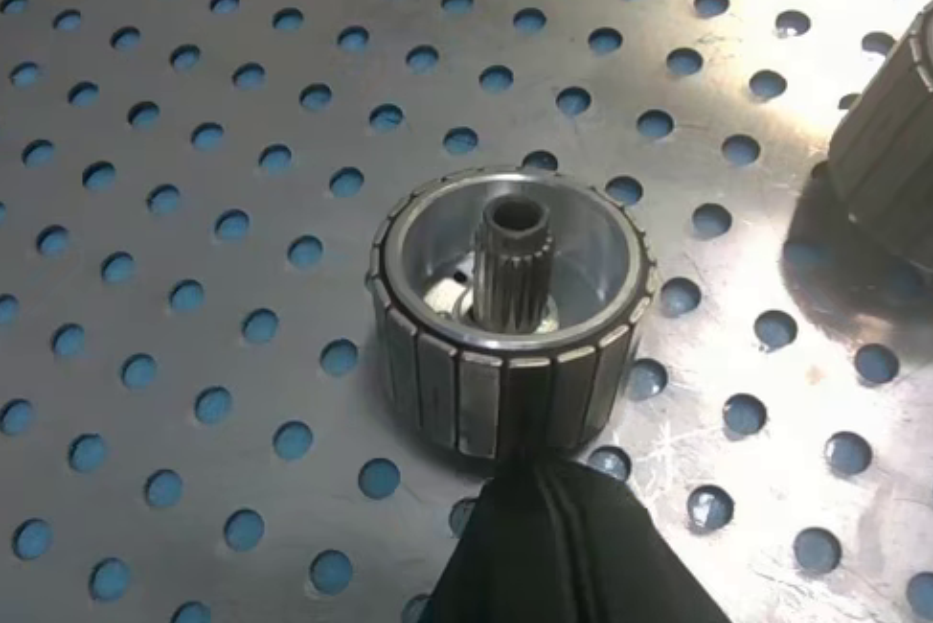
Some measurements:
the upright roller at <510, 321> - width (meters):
0.035
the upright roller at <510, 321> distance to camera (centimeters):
10.4
